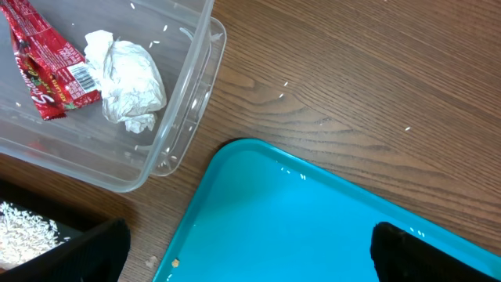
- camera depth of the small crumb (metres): 0.30
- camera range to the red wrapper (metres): 0.23
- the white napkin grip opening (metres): 0.06
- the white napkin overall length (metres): 0.10
